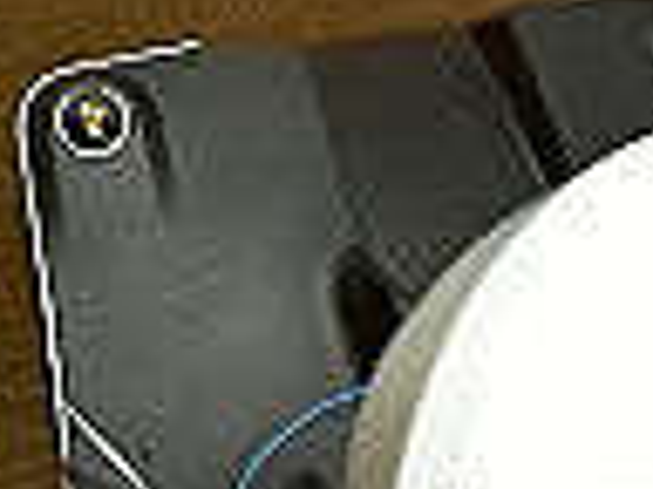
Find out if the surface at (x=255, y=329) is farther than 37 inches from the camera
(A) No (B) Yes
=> (A) No
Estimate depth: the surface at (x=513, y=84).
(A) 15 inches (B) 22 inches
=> (B) 22 inches
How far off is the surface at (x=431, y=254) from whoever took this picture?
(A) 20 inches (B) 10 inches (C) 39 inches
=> (A) 20 inches
